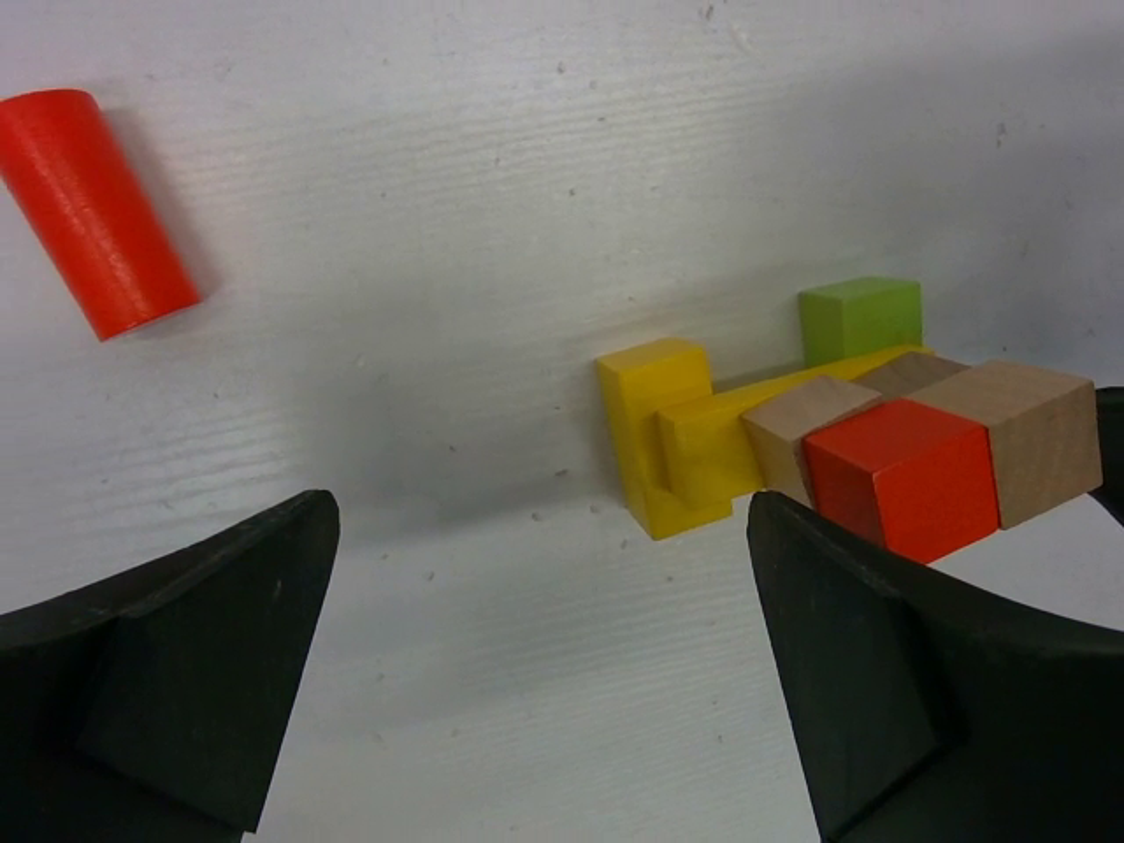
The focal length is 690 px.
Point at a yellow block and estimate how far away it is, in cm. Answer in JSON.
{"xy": [654, 376], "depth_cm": 18.0}
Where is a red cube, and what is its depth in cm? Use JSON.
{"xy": [900, 473], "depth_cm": 13.7}
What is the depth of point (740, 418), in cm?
17.4
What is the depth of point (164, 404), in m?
0.18
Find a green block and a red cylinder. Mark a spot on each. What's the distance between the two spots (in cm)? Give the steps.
Green block: pixel (852, 317), depth ≈ 18.8 cm
Red cylinder: pixel (64, 167), depth ≈ 14.5 cm
Offset across the image ≈ 18.8 cm
Depth offset = 18.8 - 14.5 = 4.3 cm
Distance = √(offset across the image² + depth offset²) = √(18.8² + 4.3²) = 19.3 cm
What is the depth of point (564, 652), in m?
0.22
